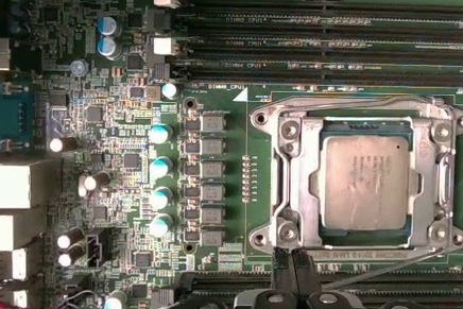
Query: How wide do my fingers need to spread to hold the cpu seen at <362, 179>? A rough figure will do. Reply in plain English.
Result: About 4 centimeters.
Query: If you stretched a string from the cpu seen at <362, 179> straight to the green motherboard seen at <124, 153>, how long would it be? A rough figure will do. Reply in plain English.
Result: About 11 centimeters apart.
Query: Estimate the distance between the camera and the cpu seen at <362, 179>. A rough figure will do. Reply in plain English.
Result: It's 19 centimeters away.
